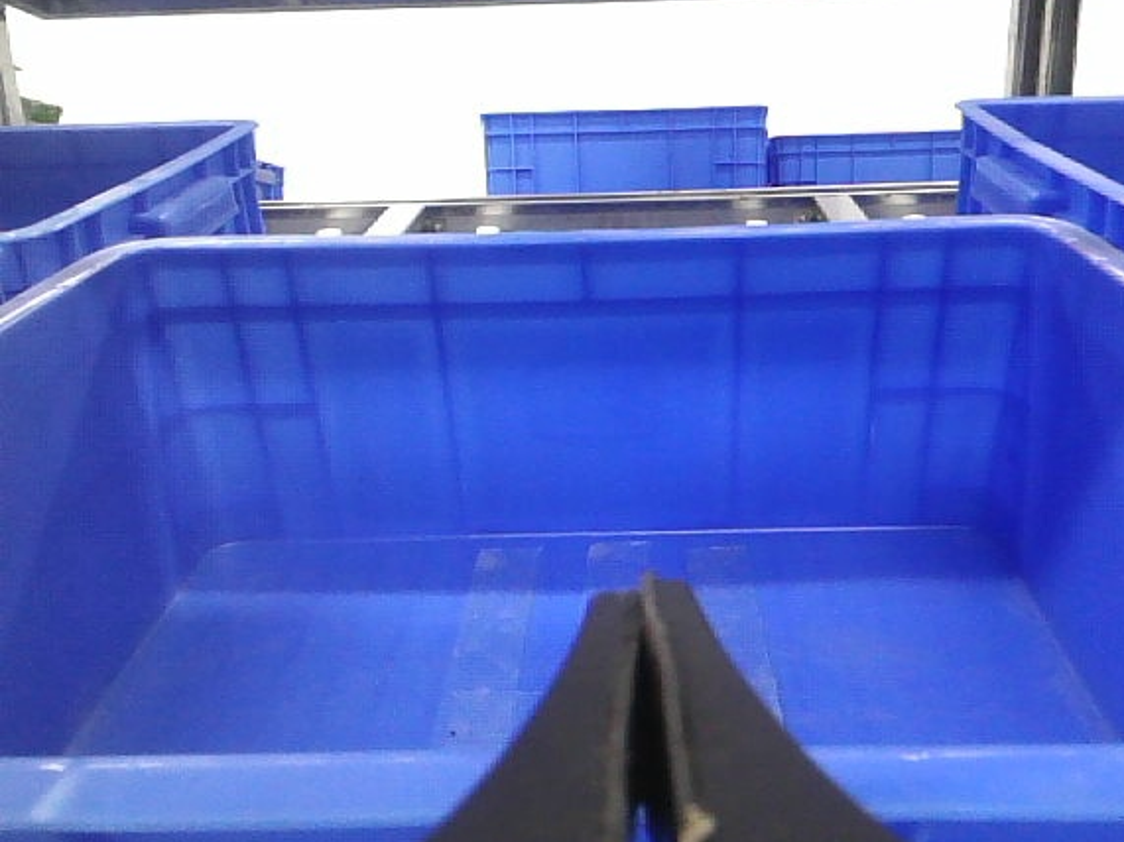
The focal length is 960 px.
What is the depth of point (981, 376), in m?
0.44
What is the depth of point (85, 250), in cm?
48.9
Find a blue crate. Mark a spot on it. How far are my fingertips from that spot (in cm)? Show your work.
Where the fingertips would meet: pixel (643, 658), depth ~ 11.7 cm
Blue crate: pixel (658, 150), depth ~ 130.6 cm
Ahead = object depth - fingertip depth = 130.6 - 11.7 = 118.9 cm
Right of the fingertips ~ 2.8 cm
Down from the fingertips ~ -36.5 cm
Distance = sqrt(ahead**2 + right**2 + down**2) = sqrt(118.9**2 + 2.8**2 + (-36.5)**2) = 124.4 cm
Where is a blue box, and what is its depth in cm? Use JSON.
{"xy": [325, 484], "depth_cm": 47.0}
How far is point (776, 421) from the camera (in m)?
0.45
